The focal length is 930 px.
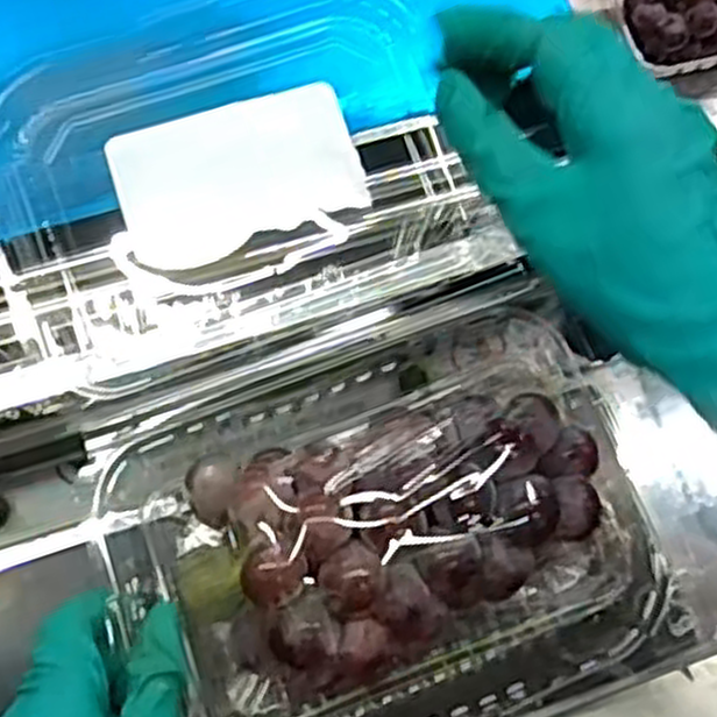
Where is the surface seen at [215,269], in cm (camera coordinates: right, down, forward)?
(-6.2, -4.0, 40.7)

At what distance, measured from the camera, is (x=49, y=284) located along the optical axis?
1.274ft

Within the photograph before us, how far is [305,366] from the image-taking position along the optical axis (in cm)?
39.4

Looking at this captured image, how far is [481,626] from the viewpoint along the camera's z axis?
0.41 meters

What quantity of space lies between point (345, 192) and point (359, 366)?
0.08 metres

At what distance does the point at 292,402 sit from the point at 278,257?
66 millimetres

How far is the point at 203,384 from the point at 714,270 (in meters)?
0.21

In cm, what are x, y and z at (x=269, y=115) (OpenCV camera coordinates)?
(-4.0, -11.1, 41.6)

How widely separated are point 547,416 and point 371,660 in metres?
0.11

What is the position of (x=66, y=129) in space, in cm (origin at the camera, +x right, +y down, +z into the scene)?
(-12.7, -10.1, 40.4)

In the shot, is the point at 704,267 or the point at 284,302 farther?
the point at 284,302

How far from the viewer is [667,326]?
0.26 metres

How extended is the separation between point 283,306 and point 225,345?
0.03 m

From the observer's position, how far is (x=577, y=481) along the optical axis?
0.36 metres

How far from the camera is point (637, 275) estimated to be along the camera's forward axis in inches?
10.28

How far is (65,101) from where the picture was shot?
0.41 m

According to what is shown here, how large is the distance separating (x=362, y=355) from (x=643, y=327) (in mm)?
154

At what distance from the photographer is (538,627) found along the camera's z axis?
41.0 centimetres

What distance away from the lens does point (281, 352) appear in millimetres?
396

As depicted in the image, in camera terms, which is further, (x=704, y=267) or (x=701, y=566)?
(x=701, y=566)
